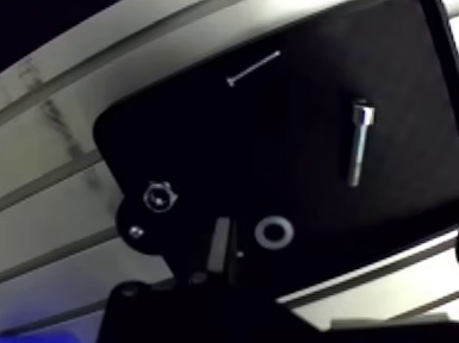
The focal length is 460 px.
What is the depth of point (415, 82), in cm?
24.3
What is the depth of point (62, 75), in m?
0.24
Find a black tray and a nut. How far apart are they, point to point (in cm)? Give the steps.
Black tray: pixel (411, 76), depth ≈ 24.1 cm
Nut: pixel (161, 194), depth ≈ 26.0 cm
Difference in the image plane ≈ 15.6 cm
Depth difference = 26.0 − 24.1 = 1.9 cm
Straight-line distance = √(difference in the image plane² + depth difference²) = √(15.6² + 1.9²) = 15.7 cm
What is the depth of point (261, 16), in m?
0.23
